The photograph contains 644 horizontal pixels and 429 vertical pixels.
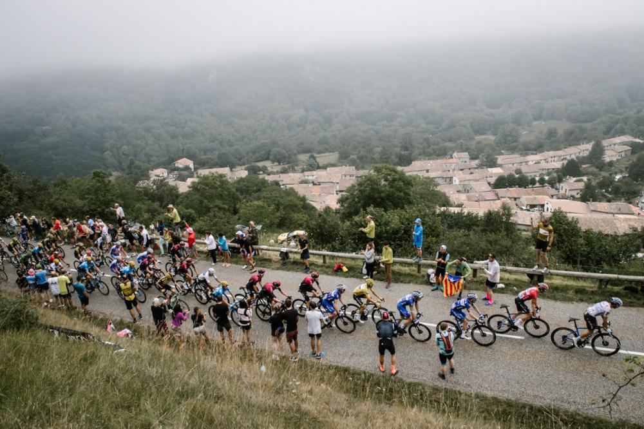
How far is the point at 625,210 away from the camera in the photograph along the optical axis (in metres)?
73.4

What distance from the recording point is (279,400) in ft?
21.8

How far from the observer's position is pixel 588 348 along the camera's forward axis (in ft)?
29.1

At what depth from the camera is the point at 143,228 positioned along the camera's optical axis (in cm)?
1850

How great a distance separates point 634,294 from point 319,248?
11639 millimetres

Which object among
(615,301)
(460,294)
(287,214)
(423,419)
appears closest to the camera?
(423,419)

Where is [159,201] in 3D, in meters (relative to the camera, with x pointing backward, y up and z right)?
(-67.69, 2.30, -29.79)

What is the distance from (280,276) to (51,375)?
916cm

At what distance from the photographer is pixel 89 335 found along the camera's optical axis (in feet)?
27.7

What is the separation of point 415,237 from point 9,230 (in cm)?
2666

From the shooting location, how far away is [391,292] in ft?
41.1

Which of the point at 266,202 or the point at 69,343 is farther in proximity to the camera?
the point at 266,202

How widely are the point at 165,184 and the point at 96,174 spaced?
117 feet

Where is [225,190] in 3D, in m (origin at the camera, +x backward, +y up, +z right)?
(-54.66, 3.48, -14.34)

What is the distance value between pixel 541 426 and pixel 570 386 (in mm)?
1636

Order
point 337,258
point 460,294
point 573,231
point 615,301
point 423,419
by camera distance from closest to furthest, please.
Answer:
point 423,419 < point 615,301 < point 460,294 < point 337,258 < point 573,231

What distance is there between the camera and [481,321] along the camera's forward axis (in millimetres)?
9375

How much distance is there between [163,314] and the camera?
34.3 feet

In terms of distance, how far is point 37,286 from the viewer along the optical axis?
13820mm

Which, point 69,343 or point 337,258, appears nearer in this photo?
point 69,343

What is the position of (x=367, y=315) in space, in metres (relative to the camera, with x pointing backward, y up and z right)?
(-10.76, -2.93, 1.32)

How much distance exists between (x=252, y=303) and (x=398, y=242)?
7722 millimetres

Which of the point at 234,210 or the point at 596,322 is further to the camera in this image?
the point at 234,210
